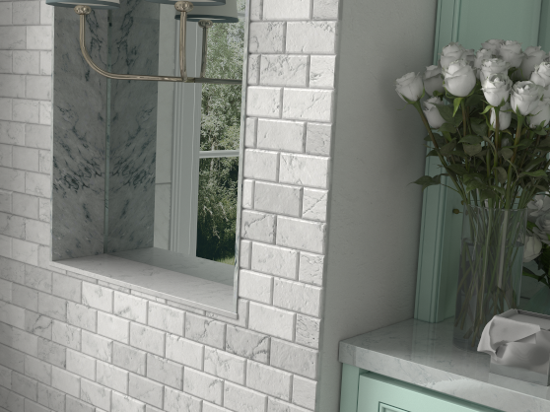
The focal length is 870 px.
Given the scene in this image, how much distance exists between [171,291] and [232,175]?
0.32m

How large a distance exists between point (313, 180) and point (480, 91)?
38 cm

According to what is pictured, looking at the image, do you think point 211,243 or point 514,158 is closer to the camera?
point 514,158

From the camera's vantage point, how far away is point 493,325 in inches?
66.3

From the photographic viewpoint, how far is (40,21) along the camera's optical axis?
7.69 feet

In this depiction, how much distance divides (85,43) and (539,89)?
3.70 ft

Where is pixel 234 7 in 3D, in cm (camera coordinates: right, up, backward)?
(-10, 48, -213)

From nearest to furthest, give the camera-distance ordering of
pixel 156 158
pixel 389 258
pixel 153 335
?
pixel 389 258, pixel 153 335, pixel 156 158

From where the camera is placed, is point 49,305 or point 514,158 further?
point 49,305

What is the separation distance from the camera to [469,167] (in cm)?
181

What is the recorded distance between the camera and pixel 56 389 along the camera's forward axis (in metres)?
2.43

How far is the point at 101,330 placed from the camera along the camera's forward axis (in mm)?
2278

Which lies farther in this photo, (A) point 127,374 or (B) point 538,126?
(A) point 127,374

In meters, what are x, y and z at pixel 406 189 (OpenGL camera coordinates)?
(0.30, 0.04, -1.99)

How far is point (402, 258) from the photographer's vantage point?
2.01 meters

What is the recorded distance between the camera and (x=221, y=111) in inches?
86.1

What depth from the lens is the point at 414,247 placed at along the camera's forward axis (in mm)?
2046

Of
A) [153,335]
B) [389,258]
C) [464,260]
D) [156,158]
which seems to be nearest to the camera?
[464,260]

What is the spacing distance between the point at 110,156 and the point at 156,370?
666mm

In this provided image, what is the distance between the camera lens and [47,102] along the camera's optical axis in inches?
92.7

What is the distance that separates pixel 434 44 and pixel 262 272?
648 mm

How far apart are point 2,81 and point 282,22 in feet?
3.44

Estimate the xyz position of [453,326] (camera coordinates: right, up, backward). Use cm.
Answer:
(38, -26, -188)
